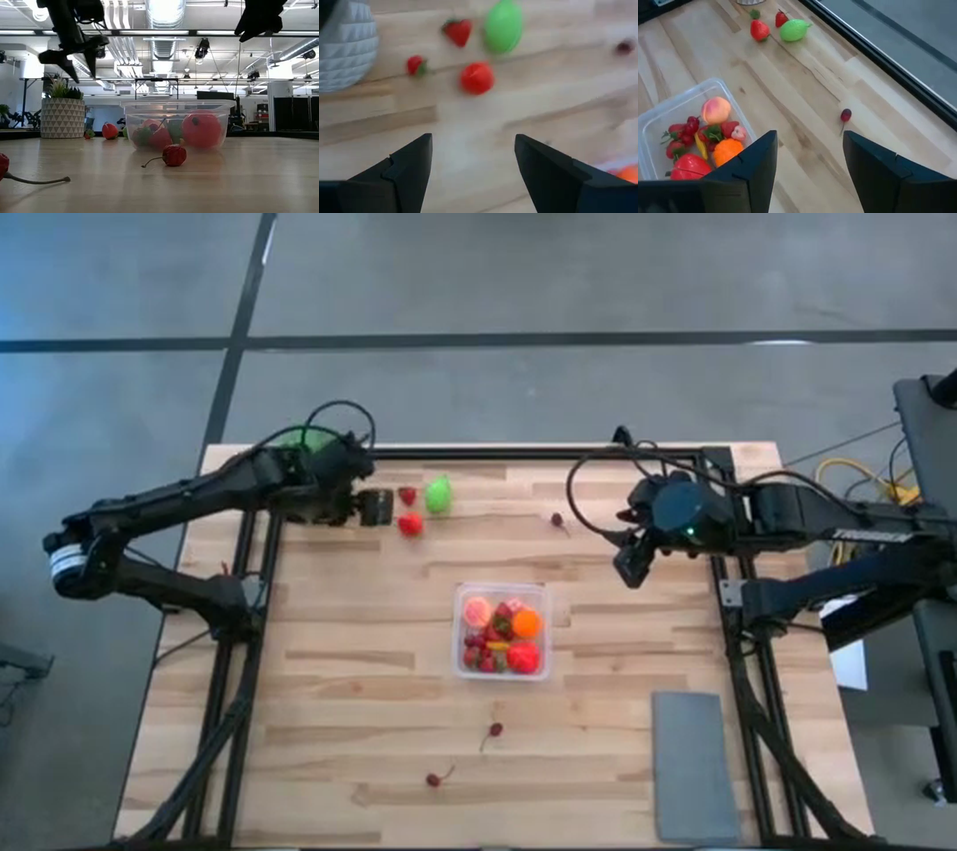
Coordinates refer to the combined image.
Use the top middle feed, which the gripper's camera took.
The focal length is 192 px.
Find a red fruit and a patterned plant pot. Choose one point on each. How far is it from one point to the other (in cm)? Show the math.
Red fruit: pixel (477, 78), depth ≈ 23.7 cm
Patterned plant pot: pixel (320, 54), depth ≈ 13.3 cm
Difference in the image plane ≈ 12.2 cm
Depth difference = 23.7 - 13.3 = 10.4 cm
Distance = √(difference in the image plane² + depth difference²) = √(12.2² + 10.4²) = 16.0 cm
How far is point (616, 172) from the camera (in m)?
0.323
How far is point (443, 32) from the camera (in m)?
0.268
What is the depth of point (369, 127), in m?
0.245
